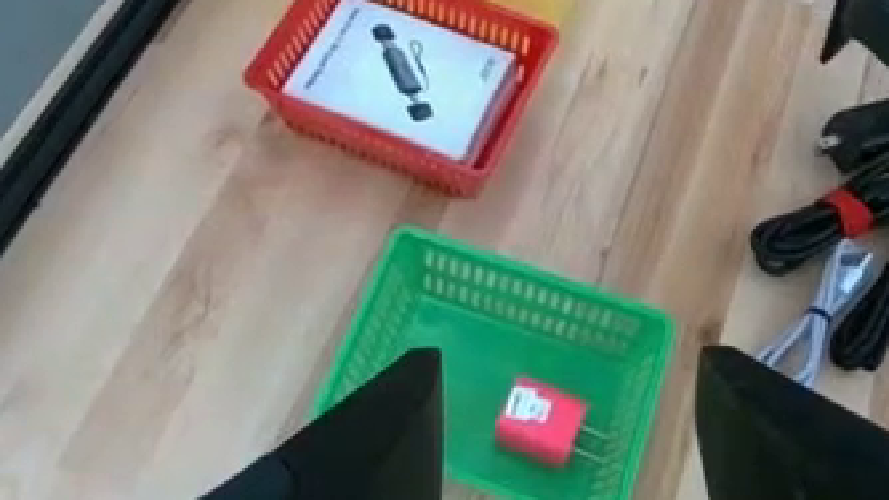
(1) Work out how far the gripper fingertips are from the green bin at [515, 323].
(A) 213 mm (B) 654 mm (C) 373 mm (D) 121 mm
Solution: (C) 373 mm
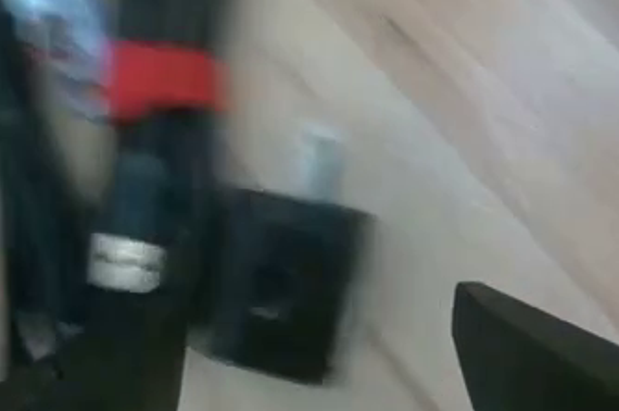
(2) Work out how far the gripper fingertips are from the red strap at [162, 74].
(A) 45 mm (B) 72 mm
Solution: (B) 72 mm
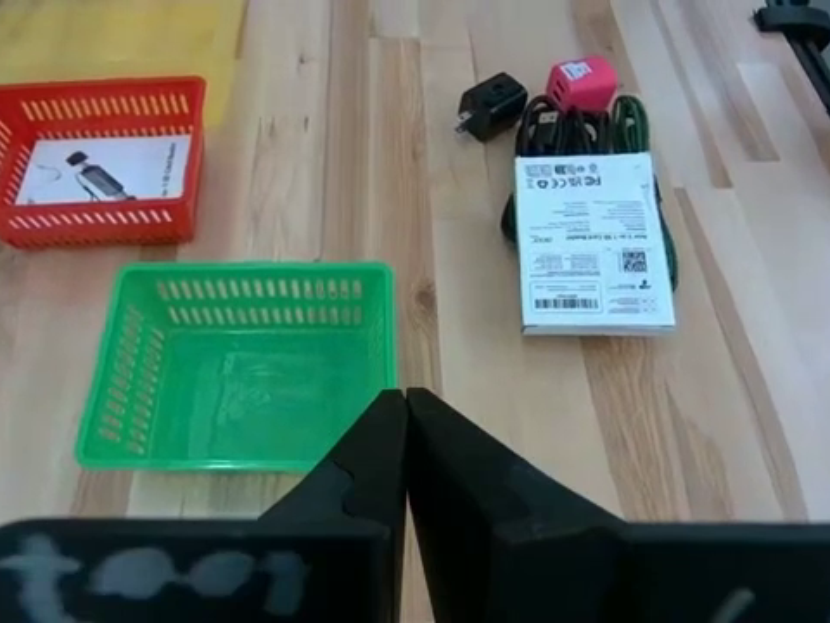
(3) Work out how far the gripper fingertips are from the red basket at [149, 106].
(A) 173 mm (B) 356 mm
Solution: (B) 356 mm
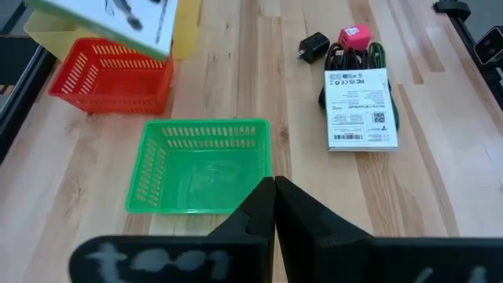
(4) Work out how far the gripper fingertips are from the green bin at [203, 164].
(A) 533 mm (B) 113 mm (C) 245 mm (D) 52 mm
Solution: (C) 245 mm
